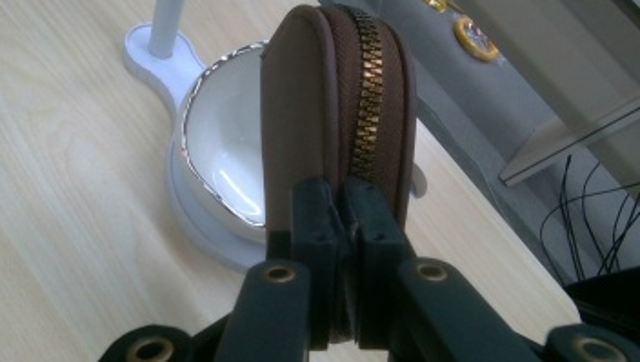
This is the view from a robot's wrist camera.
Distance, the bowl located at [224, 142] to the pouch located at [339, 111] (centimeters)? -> 21.0 cm
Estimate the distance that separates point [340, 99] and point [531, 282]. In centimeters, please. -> 42.7 cm
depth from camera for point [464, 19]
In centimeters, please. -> 220.0 cm
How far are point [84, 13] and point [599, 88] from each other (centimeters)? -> 152.6 cm
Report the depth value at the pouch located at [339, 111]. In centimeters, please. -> 11.2 cm
